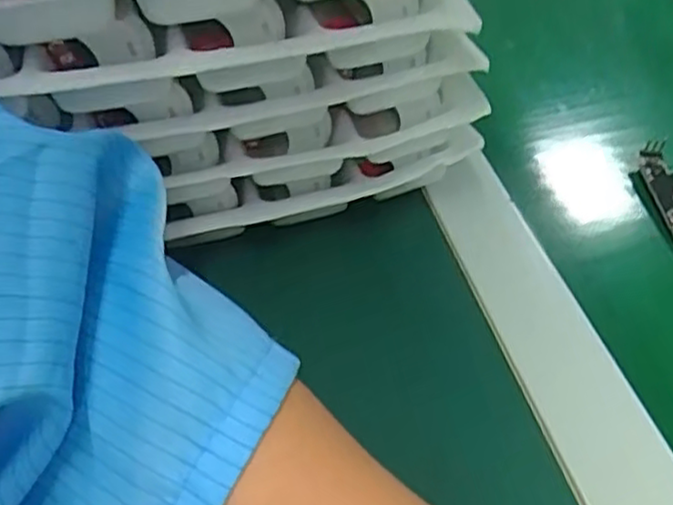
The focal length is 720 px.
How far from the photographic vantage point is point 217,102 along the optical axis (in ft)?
0.910

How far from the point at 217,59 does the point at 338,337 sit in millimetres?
192

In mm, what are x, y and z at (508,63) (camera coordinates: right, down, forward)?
(237, -260, 975)

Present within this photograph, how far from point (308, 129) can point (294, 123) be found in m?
0.013

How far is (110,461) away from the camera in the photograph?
0.190m

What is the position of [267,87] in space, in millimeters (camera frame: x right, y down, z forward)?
(-26, -63, 274)

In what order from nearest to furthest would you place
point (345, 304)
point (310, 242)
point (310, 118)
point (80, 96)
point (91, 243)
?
1. point (91, 243)
2. point (80, 96)
3. point (310, 118)
4. point (310, 242)
5. point (345, 304)

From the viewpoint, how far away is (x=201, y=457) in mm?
186

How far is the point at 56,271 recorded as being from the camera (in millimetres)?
187

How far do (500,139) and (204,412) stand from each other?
966 mm

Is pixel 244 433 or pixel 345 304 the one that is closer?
pixel 244 433

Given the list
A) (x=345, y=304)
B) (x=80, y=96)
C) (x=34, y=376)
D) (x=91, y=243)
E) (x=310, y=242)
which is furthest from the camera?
(x=345, y=304)

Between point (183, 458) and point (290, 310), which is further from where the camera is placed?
point (290, 310)

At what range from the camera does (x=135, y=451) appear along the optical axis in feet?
0.619

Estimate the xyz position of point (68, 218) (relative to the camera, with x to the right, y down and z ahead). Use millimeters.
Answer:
(-72, -9, 195)

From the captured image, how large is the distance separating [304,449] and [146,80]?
136 millimetres

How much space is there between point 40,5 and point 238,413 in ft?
0.457

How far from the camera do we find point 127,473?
0.188 metres

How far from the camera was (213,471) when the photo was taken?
184 millimetres

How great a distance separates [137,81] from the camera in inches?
9.65

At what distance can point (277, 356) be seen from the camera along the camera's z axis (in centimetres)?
21.8

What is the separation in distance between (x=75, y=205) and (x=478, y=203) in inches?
8.23

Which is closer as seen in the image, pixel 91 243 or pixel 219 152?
pixel 91 243
